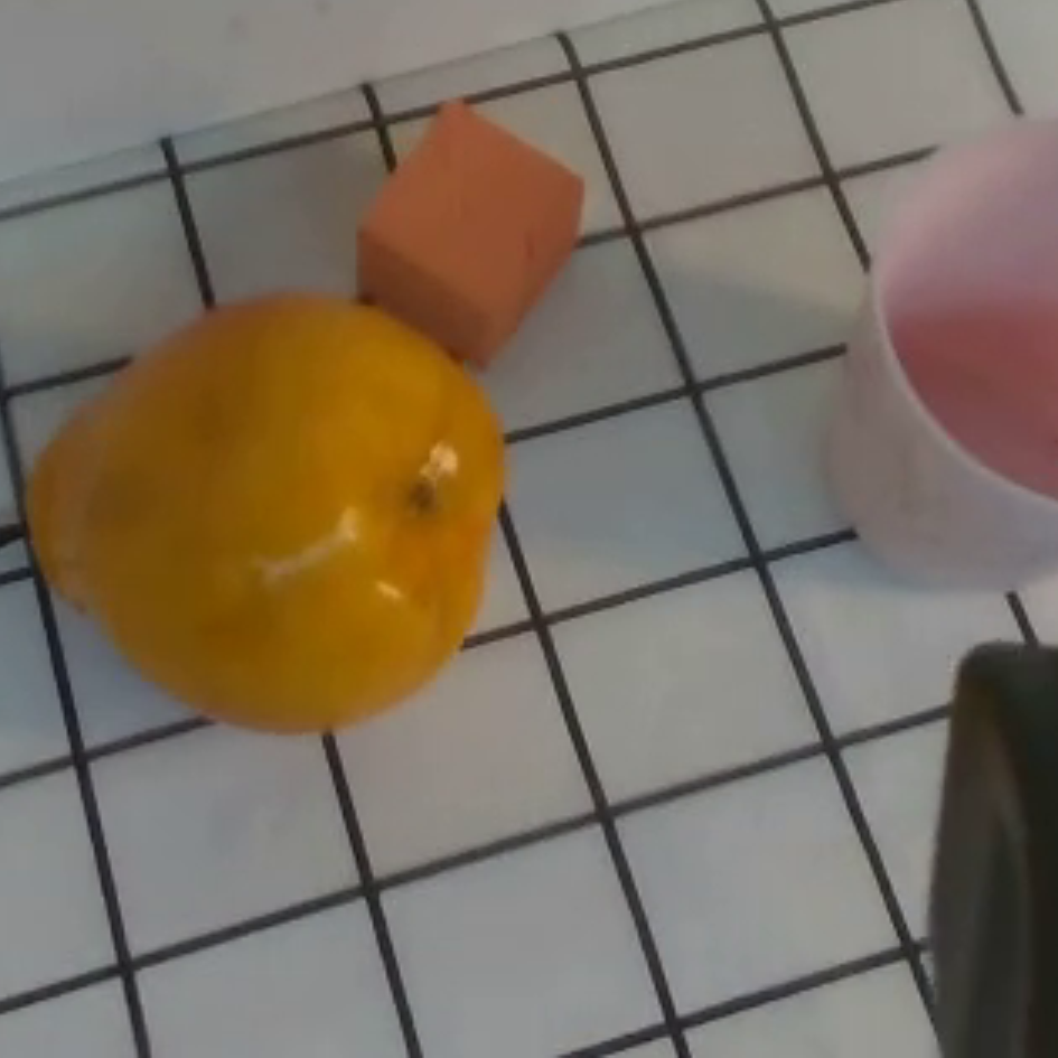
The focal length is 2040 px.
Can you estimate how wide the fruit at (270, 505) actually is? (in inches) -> For the fruit at (270, 505), the width is 3.4 inches.
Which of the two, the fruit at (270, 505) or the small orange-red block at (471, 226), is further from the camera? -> For the fruit at (270, 505) versus the small orange-red block at (471, 226), the deeper object is the small orange-red block.
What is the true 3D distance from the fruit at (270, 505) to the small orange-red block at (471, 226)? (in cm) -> Going straight from the fruit at (270, 505) to the small orange-red block at (471, 226) covers 10.1 centimetres.
